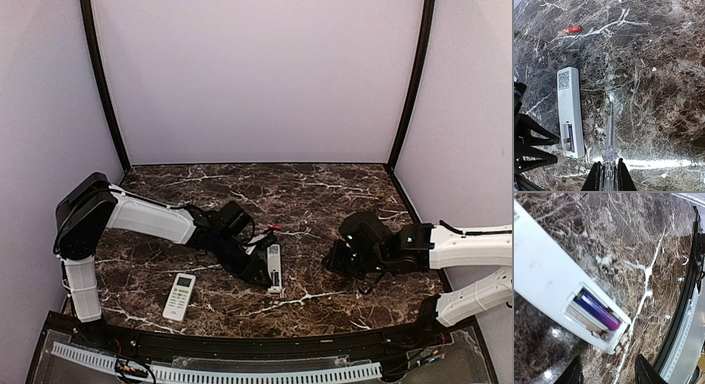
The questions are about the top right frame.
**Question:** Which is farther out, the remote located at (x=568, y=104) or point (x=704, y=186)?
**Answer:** remote located at (x=568, y=104)

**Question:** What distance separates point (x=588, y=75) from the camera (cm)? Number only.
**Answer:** 22.6

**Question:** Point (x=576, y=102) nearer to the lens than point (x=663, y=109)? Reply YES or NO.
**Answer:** NO

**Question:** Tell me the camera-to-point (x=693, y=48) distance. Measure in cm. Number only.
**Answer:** 14.9

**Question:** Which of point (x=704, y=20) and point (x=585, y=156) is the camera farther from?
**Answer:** point (x=585, y=156)

